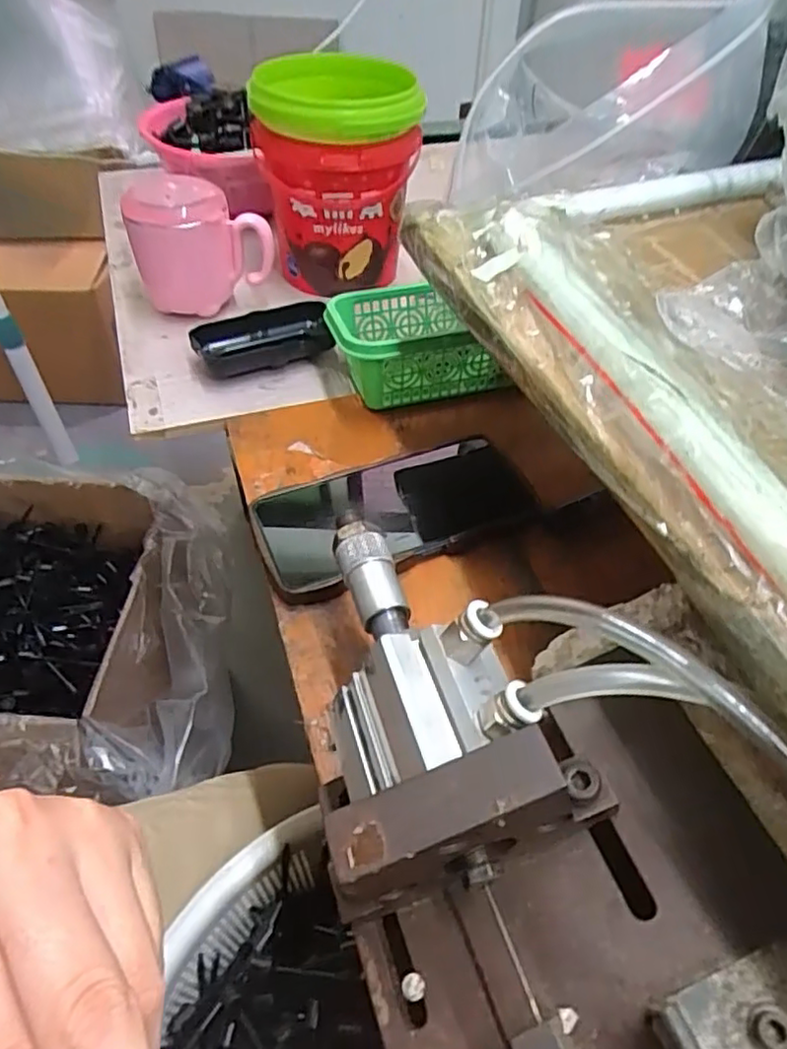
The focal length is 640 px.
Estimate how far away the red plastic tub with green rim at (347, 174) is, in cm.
55.4
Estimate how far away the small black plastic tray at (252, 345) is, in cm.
50.0
